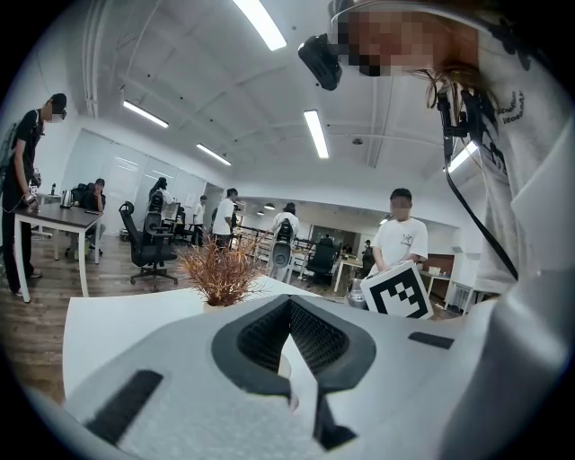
est. distance pixel <218, 139> to pixel <175, 233> (centimetres): 334
pixel <194, 155>–pixel <211, 271> distance (centimetres): 540
farther of pixel <211, 271> and pixel <189, 131>: pixel <189, 131>
viewer distance to pixel <194, 155> (centimetres): 385
nearer of pixel <177, 286> and pixel <291, 198>: pixel <177, 286>
pixel <218, 139> range from camera (centimetres): 368
pixel <175, 233> camera depth (centimetres): 364
